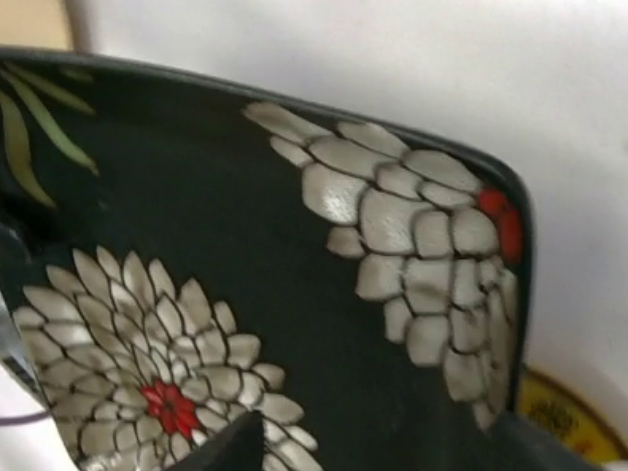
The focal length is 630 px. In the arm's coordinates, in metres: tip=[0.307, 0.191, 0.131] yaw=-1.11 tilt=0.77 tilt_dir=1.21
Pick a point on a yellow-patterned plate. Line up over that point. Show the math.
Yellow-patterned plate: at (546, 403)
Spot straight below the gripper: (568, 296)
Offset right in the picture ~ -0.005 m
Offset up in the picture ~ -0.049 m
Picture right, in the arm's axes = (cos(yaw), sin(yaw)) = (cos(-1.11), sin(-1.11)) = (0.445, -0.896)
Picture up, in the arm's axes = (-sin(yaw), cos(yaw)) = (0.896, 0.445)
Move = offset right * picture right + offset up * picture up = -0.005 * (0.445, -0.896) + (-0.049) * (0.896, 0.445) = (-0.046, -0.017) m
Target = tip + move = (0.307, 0.191) + (-0.046, -0.017) = (0.261, 0.174) m
Distance to move = sqrt((-0.046)**2 + (-0.017)**2) = 0.049 m
Lined up before moving (within 0.02 m)? 0.049 >= 0.02, so no
